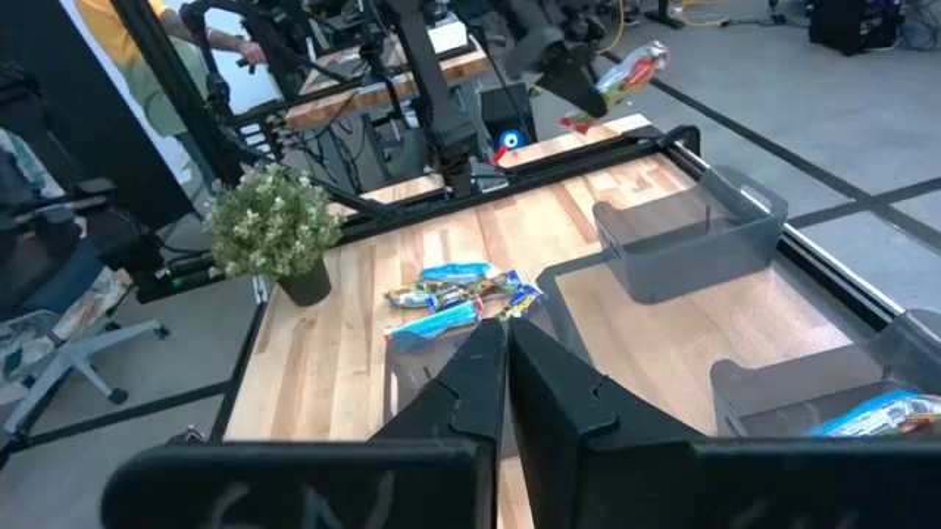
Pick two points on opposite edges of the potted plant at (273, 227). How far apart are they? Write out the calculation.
Actual span ~ 16.2 cm
Endpoints: (212, 204), (326, 248)
Apparent span = sqrt((326 - 212)**2 + (248 - 204)**2) = 122 px
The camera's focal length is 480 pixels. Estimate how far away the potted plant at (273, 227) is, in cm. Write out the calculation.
Depth = focal length * actual span / apparent span = 480 * 16.2 / 122 = 63.7 cm
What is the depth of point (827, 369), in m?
0.417
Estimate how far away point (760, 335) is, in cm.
50.3
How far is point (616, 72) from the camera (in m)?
0.471
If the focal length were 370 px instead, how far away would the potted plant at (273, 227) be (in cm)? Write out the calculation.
Depth = focal length * actual span / apparent span = 370 * 16.2 / 122 = 49.1 cm
